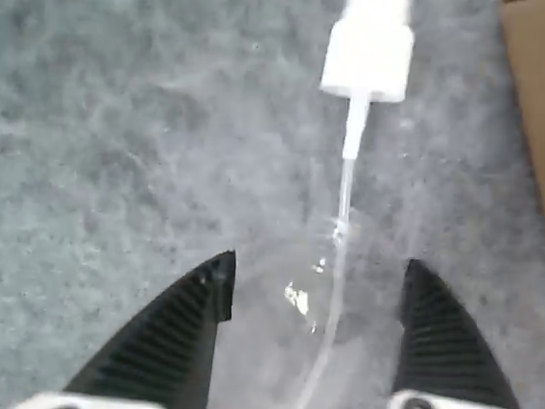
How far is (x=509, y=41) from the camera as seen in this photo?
0.12m

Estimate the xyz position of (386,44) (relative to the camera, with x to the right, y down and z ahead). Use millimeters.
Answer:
(33, -46, 124)

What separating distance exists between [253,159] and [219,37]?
0.122 ft

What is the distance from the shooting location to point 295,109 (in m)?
0.13

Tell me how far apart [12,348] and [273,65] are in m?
0.12

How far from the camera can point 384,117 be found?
0.14 metres

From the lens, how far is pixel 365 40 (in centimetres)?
12.4

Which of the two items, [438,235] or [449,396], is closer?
[449,396]

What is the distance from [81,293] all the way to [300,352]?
0.252ft

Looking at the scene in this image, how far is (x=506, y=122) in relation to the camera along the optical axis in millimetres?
136

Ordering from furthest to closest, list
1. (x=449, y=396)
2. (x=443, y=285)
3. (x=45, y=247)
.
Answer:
(x=45, y=247), (x=443, y=285), (x=449, y=396)

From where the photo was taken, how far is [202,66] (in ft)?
0.42

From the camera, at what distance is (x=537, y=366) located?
15.9 cm

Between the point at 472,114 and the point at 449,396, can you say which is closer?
the point at 449,396

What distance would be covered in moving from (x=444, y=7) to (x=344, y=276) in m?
0.09

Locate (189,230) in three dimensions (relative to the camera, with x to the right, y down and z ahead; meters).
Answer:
(-0.027, 0.009, 0.141)

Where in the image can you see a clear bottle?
(320, 304)

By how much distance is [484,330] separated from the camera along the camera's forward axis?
0.508ft
